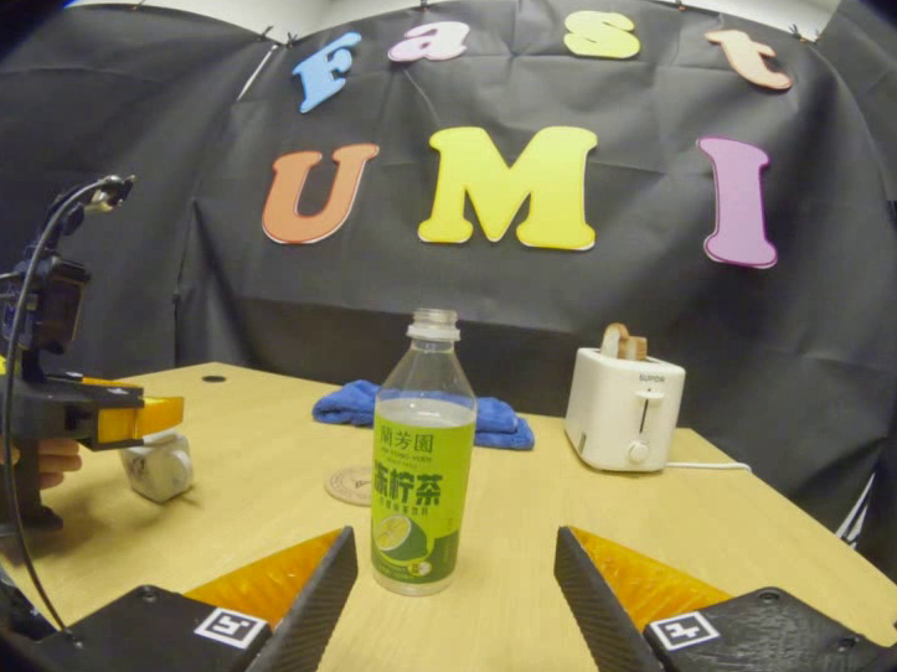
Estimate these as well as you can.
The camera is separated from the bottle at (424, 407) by 20.3cm.
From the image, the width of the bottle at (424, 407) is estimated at 5.3cm.
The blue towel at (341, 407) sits 59.2cm from the camera.
